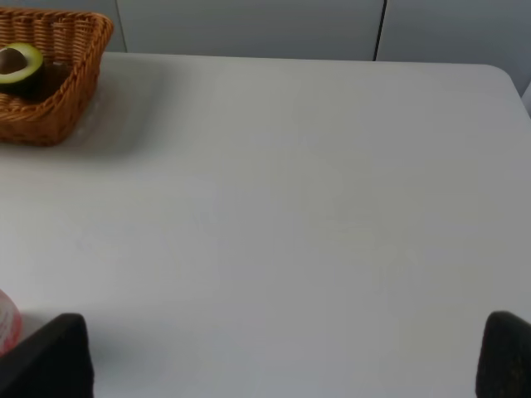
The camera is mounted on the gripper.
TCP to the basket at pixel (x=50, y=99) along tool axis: 38.8 centimeters
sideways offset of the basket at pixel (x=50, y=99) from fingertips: left: 20.8 centimeters
